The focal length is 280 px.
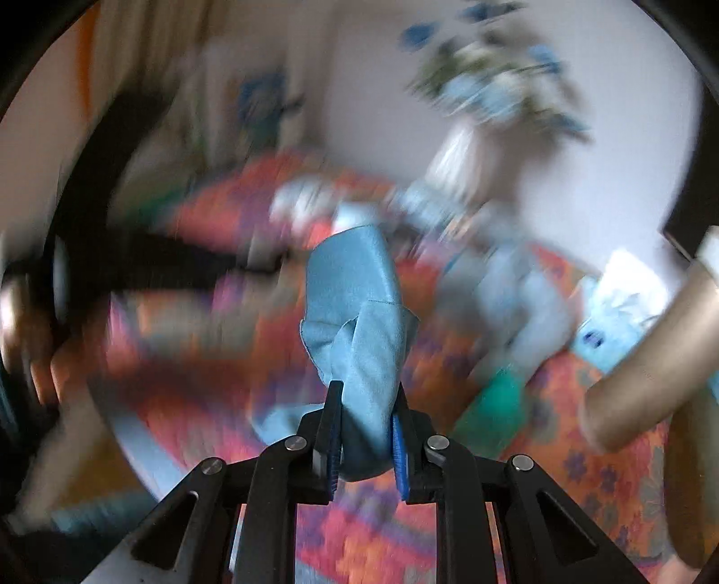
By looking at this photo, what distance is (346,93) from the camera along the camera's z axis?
0.431 meters

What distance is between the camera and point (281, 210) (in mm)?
306

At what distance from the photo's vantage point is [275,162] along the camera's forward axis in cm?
43.8

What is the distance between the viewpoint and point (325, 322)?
132 mm

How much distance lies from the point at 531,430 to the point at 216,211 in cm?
43.4

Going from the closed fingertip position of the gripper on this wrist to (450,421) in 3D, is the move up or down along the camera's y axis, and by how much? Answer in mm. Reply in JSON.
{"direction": "down", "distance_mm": 33}

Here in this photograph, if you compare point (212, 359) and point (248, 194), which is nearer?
point (212, 359)

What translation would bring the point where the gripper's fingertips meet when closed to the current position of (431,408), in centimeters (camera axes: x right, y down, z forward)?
(4.6, 2.5, 4.8)

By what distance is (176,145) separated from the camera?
1.279 ft

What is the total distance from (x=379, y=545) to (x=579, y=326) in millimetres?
254

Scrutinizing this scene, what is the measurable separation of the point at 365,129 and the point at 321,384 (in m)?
0.519

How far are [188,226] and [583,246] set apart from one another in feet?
2.148

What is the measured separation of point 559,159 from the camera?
0.328m

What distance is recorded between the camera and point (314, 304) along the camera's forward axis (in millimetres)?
135

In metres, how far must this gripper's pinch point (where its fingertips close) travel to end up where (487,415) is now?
0.079

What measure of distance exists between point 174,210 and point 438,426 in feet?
1.436

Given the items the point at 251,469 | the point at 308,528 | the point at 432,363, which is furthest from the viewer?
the point at 432,363

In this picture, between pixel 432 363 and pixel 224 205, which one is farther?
pixel 224 205

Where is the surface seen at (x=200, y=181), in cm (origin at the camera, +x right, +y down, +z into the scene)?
(-31.8, -26.9, 42.8)

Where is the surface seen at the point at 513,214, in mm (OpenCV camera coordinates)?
(283, -194, 440)

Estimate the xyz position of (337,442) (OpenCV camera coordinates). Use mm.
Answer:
(-8, 41, 84)

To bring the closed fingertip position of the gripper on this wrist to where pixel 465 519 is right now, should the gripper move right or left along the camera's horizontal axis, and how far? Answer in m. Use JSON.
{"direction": "right", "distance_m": 0.021}

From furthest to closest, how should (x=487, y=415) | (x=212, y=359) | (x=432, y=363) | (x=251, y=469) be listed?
(x=432, y=363), (x=212, y=359), (x=487, y=415), (x=251, y=469)

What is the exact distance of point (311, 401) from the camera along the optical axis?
17.1 cm

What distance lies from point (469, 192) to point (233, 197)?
1.138ft

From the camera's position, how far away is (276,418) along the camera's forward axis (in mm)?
151

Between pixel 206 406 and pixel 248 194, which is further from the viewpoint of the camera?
pixel 248 194
